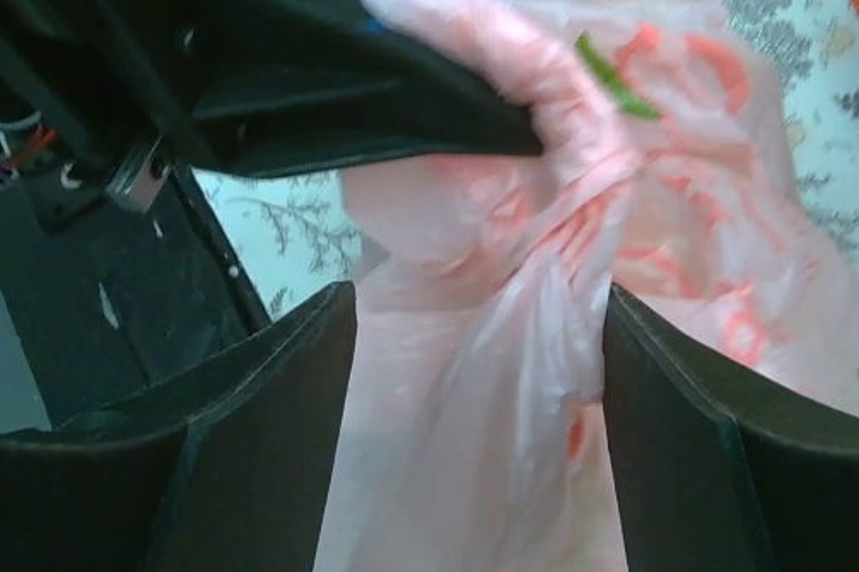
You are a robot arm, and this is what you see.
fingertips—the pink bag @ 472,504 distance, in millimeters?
44
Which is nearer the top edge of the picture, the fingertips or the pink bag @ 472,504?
the fingertips
